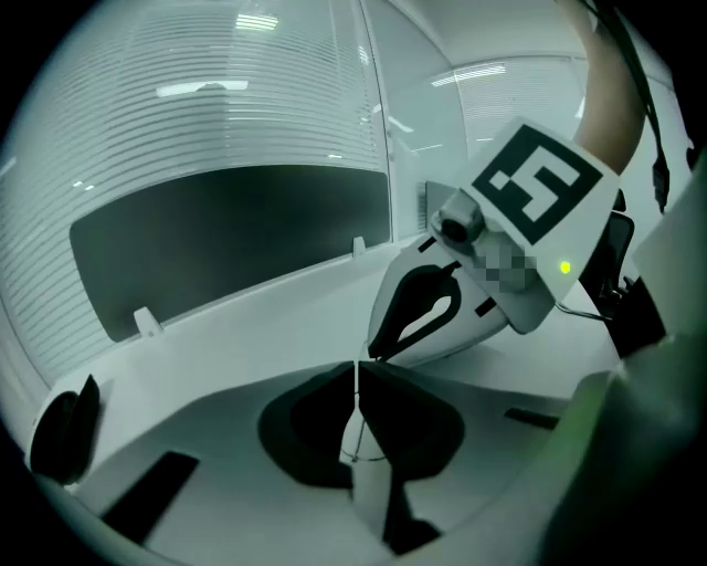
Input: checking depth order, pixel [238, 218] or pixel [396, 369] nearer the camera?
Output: pixel [396, 369]
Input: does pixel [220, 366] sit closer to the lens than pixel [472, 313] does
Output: no
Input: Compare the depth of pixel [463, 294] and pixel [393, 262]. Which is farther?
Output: pixel [393, 262]
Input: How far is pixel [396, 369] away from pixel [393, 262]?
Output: 8.7cm
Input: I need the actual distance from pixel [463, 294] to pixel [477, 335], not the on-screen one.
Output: 2.7cm
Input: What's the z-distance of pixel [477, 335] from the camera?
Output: 8.6cm
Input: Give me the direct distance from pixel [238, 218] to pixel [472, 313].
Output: 36.0cm
